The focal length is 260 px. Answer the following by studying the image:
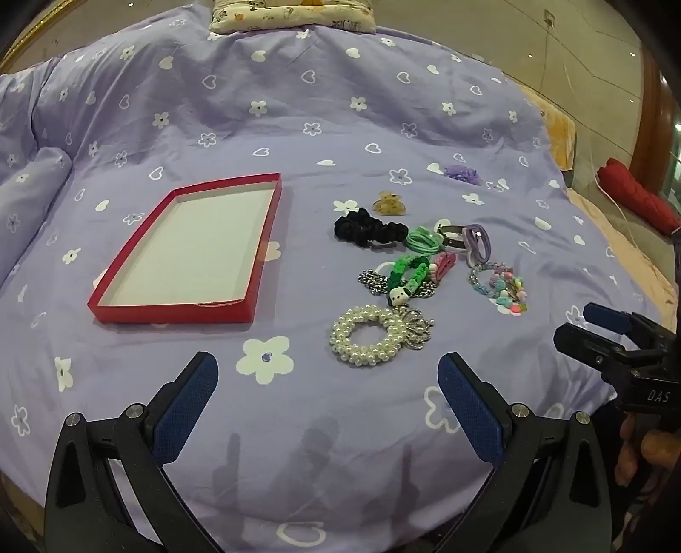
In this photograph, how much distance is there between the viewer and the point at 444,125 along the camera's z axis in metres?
0.550

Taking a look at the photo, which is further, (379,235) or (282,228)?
(282,228)

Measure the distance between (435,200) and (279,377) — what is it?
369 mm

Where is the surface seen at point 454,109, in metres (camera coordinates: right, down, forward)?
(0.338, -0.459, 0.536)

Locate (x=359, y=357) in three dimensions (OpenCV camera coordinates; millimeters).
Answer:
(22, 56, 183)

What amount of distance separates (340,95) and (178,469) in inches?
28.61

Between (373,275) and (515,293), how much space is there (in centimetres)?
16.8

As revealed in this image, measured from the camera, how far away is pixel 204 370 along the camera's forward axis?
3.68 inches

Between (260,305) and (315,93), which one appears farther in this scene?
(315,93)

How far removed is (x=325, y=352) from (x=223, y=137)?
0.548 m

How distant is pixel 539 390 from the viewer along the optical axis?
0.164 metres

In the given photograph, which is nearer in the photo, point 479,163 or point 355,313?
point 355,313

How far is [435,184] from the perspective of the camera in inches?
17.34

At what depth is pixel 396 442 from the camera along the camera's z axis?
0.143m

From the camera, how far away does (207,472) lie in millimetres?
120

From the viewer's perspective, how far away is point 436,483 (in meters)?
0.122

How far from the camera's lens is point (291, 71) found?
490 millimetres

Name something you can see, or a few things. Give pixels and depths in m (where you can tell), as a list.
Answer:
- black scrunchie (367, 232): 0.305 m
- green braided band (404, 272)
- pearl bracelet (365, 335)
- patterned pillow (294, 15)
- purple tie (478, 242)
- empty red tray (170, 310): 0.208 m
